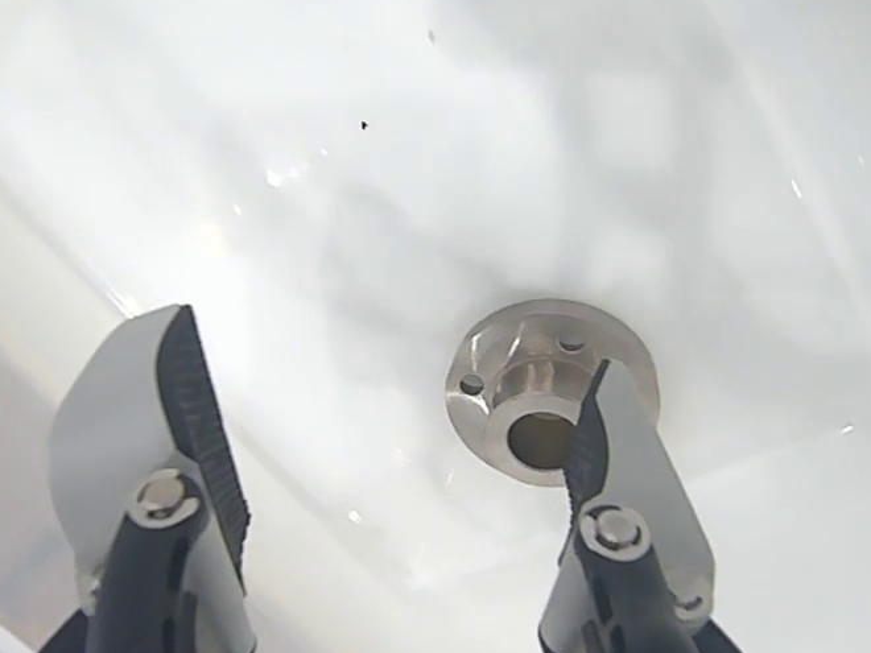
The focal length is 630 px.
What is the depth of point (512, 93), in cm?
13.7
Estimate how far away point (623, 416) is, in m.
0.11
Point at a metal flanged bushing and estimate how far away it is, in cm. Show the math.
Location: (520, 375)
Edges: (463, 440), (629, 329)
Apparent span = sqrt((629 - 463)**2 + (440 - 329)**2) = 200 px
Physical span ~ 5.0 cm
Depth = focal length * physical span / apparent span = 630 * 5.0 / 200 = 15.8 cm
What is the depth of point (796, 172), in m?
0.13
